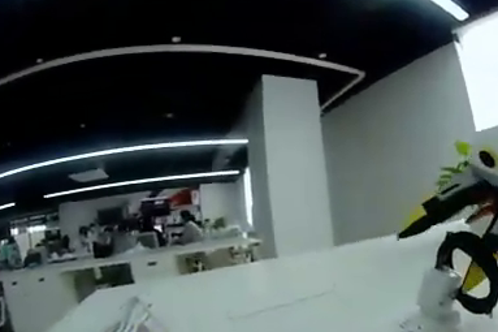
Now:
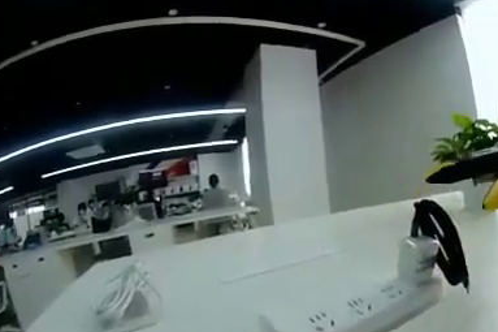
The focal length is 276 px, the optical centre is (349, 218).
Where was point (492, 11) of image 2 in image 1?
[489, 36]
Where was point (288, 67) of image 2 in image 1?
[289, 97]
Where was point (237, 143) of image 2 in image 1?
[239, 174]
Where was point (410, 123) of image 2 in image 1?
[411, 152]
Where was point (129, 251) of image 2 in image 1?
[131, 279]
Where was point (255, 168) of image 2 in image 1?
[257, 199]
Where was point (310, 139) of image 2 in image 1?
[312, 171]
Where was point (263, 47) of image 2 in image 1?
[265, 78]
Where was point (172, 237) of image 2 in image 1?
[174, 267]
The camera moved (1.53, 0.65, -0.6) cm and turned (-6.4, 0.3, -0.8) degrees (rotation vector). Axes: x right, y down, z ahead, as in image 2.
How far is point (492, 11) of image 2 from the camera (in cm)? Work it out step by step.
Match in image 1: (489, 36)
Lens distortion: too large to triangulate
Estimated depth ≈ 176.1 cm
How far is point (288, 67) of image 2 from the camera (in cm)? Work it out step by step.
Match in image 1: (289, 97)
Lens distortion: too large to triangulate
Estimated depth ≈ 290.4 cm
